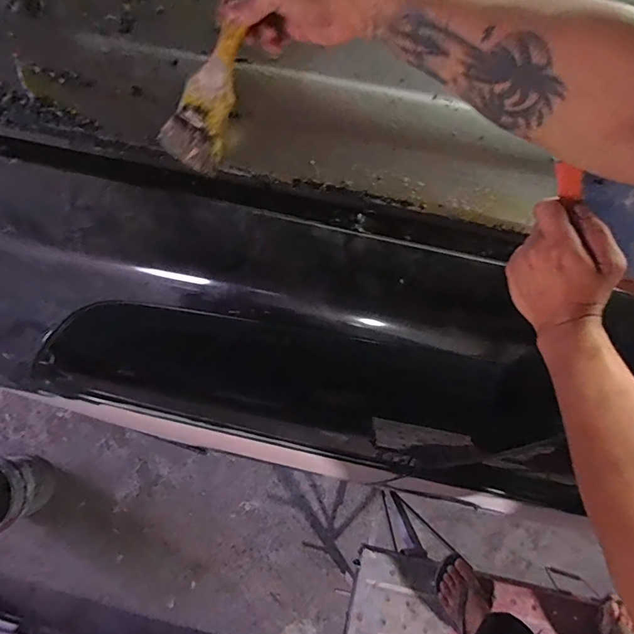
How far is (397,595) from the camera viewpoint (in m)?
1.105

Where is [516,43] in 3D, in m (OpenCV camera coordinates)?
(0.119, -0.164, 0.268)

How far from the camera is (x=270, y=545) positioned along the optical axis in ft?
6.712

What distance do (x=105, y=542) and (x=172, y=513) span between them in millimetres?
306

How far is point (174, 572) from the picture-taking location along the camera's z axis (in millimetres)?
1999

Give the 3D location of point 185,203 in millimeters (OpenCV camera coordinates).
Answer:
(-137, -118, 464)

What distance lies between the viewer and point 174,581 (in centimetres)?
199.4

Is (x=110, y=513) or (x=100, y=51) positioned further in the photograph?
(x=110, y=513)

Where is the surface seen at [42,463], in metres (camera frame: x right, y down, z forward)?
(-1.257, 0.671, 2.045)

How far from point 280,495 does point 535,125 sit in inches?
80.85

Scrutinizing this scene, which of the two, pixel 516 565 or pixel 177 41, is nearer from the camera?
pixel 177 41

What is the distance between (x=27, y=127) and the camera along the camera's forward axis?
0.481 meters

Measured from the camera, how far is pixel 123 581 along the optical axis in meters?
1.984

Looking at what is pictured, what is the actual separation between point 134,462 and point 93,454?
7.44 inches

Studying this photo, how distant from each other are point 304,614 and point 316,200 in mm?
2092

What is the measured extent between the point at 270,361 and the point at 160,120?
0.661 metres

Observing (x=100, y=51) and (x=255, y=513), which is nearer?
(x=100, y=51)

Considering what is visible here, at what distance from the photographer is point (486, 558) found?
6.752 ft

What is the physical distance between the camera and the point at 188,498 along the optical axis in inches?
81.64

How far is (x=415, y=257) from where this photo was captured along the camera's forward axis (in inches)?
17.84

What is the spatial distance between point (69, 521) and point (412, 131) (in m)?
2.249
